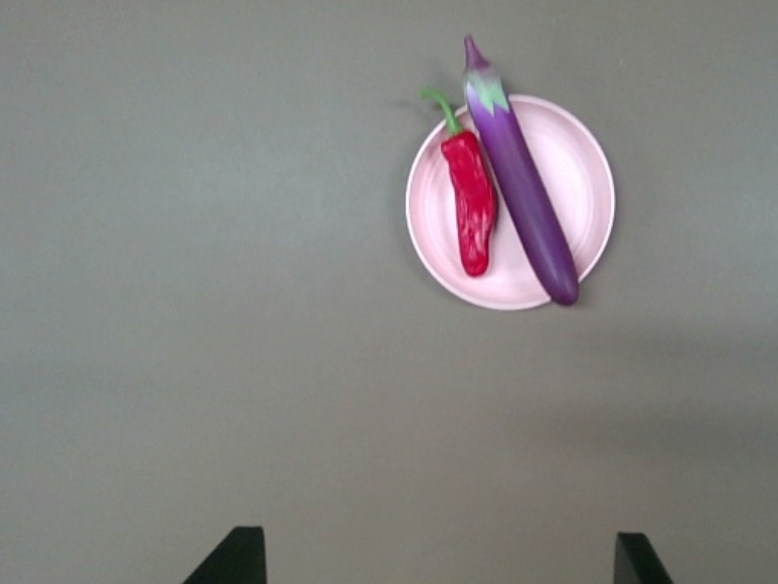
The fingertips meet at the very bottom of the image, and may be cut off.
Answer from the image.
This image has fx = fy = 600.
required lateral move for the eggplant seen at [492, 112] ... right
measured fingertip distance to the chili pepper seen at [475, 193] ... 43.6 centimeters
forward reach from the gripper tips to the eggplant ... 37.7 centimeters
the eggplant vertical offset from gripper line, gripper frame ... 23.1 centimeters up
